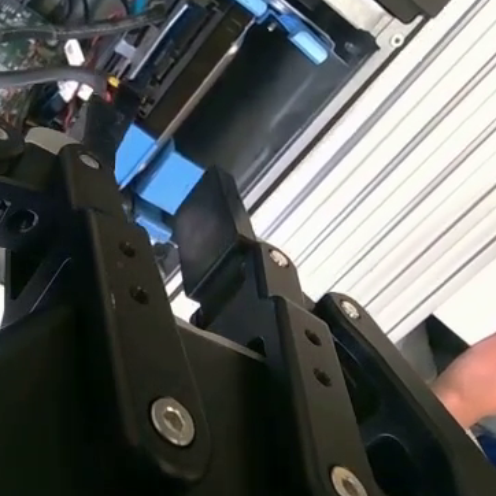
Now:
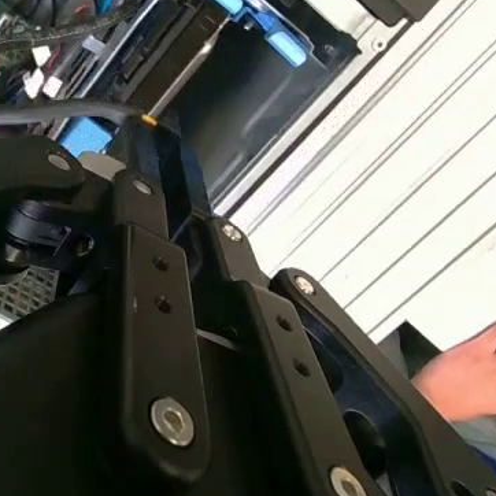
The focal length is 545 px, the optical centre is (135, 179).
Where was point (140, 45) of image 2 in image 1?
[171, 49]
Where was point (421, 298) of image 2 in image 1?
[446, 290]
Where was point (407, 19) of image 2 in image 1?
[423, 16]
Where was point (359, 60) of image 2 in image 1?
[378, 56]
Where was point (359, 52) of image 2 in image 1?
[378, 48]
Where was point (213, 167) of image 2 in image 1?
[240, 166]
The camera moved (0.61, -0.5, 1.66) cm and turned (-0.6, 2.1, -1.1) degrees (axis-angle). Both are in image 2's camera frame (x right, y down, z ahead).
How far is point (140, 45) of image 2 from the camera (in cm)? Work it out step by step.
Same point in image 1: (171, 49)
Lens distortion: small
Without the rotation = (171, 49) rotated by (0.6, -2.1, 1.1) degrees = (154, 44)
Parallax in x = 154 - 140 = 14 px
Pixels from centre = 154 - 135 = 19 px
Depth = (focal length * move right - pixels from centre * move ahead) / parallax = (545 * 0.61 - 19 * 1.66) / 14 = (332.45 - 31.54) / 14 = 300.91 / 14 = 21.5 cm
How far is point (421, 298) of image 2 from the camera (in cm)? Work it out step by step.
Same point in image 1: (446, 290)
Lens distortion: small
Without the rotation = (446, 290) rotated by (0.6, -2.1, 1.1) degrees = (417, 288)
Parallax in y = 288 - 298 = -10 px
Pixels from centre = 288 - 179 = 109 px
Depth = (focal length * move down - pixels from centre * move ahead) / parallax = (545 * (-0.5) - 109 * 1.66) / (-10) = (-272.5 - 180.94) / (-10) = -453.44 / (-10) = 45.3 cm
